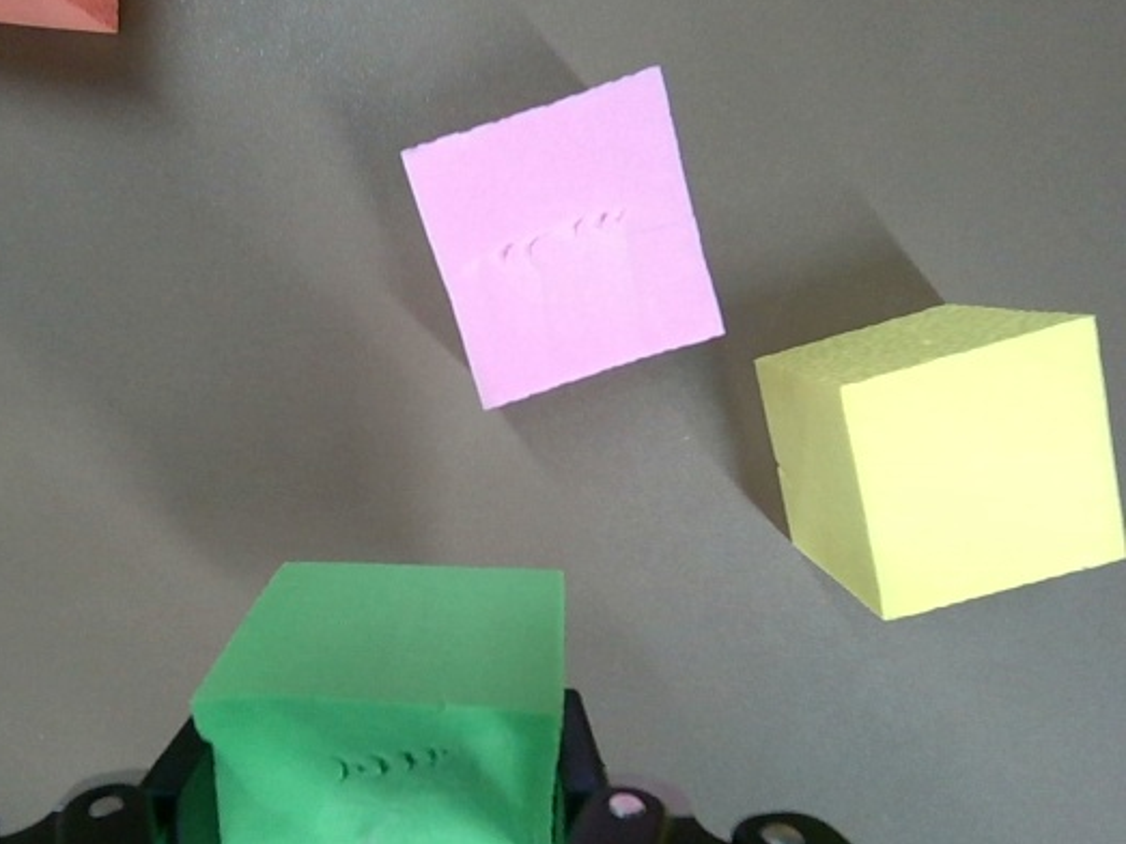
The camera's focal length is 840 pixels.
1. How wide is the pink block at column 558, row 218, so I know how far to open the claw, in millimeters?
59 mm
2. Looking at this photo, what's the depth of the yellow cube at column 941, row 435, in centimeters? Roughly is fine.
20 cm
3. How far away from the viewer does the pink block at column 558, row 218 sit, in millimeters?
190 mm
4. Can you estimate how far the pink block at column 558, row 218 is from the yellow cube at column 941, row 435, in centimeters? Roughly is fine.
11 cm
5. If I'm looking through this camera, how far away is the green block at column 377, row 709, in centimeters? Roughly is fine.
13 cm
